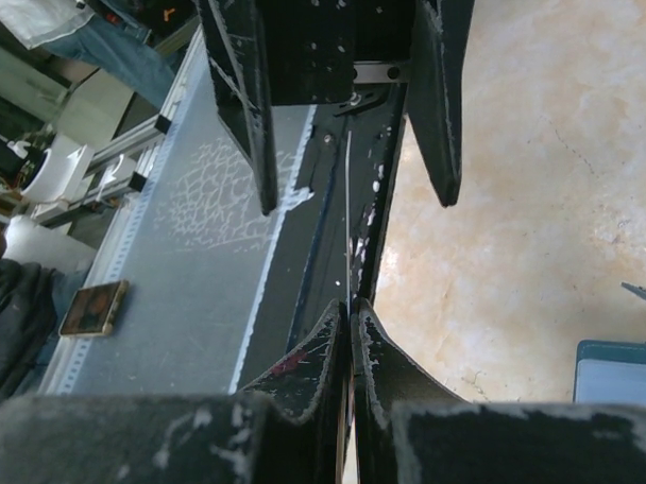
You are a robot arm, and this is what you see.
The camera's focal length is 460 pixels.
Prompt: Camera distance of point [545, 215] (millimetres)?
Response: roughly 293 mm

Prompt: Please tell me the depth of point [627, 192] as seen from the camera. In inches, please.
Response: roughly 10.3 in

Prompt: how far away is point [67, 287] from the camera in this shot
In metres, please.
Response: roughly 1.022 m

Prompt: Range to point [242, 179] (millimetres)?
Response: roughly 579 mm

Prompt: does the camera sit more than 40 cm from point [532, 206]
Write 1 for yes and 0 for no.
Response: 0

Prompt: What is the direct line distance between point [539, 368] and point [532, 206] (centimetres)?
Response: roughly 11.0 cm

